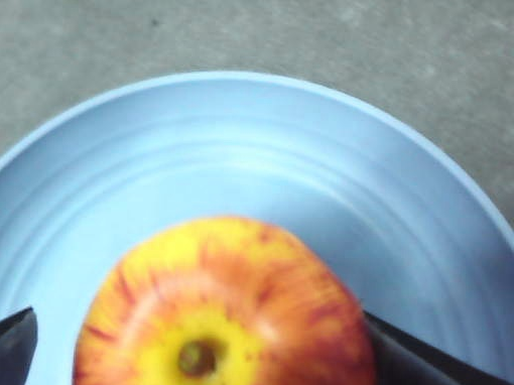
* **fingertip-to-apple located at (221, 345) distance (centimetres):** 4
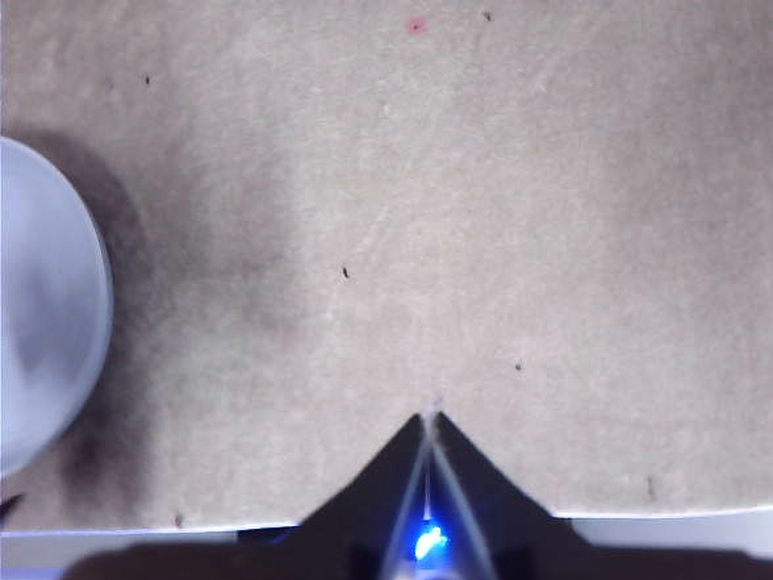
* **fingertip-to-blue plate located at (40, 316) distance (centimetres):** 32
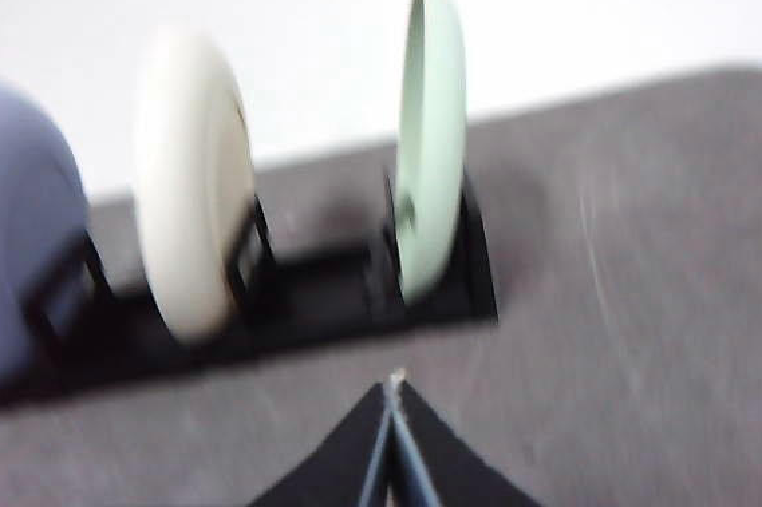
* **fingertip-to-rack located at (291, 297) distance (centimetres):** 35
